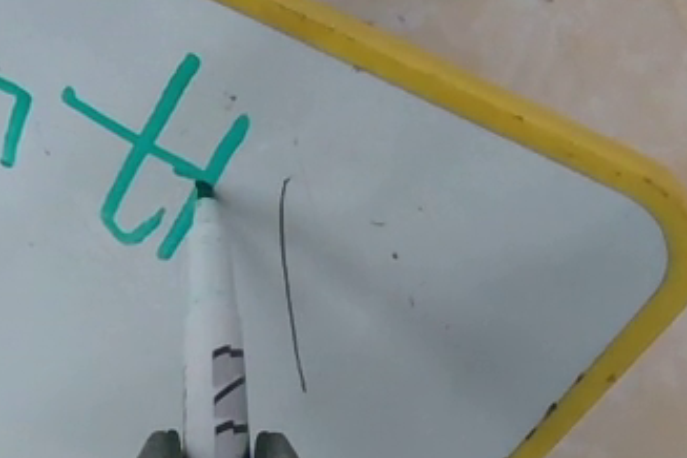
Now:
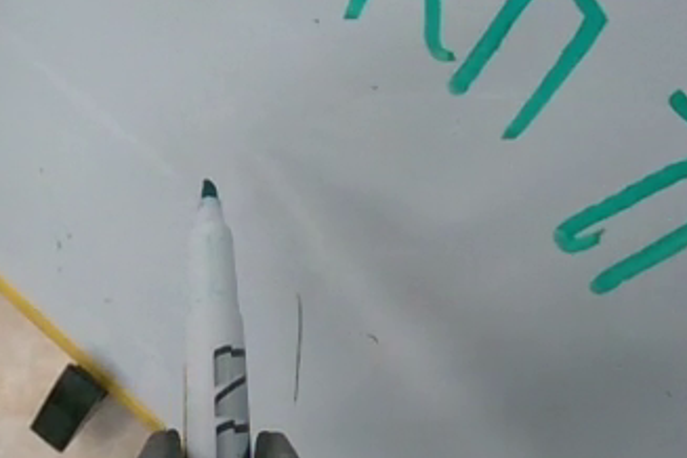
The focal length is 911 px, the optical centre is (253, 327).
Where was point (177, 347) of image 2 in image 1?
out of view
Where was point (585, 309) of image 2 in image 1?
out of view
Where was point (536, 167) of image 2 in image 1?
out of view
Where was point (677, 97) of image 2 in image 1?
out of view
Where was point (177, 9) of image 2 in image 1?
out of view
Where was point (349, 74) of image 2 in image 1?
out of view
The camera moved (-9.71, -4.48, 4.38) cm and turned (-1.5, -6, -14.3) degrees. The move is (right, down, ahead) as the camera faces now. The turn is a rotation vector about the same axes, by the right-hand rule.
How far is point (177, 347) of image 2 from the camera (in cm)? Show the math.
Same point in image 1: out of view, so can't triangulate
Estimated depth ~ 24.4 cm
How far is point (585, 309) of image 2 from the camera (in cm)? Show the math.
Same point in image 1: out of view, so can't triangulate
Estimated depth ~ 16.5 cm
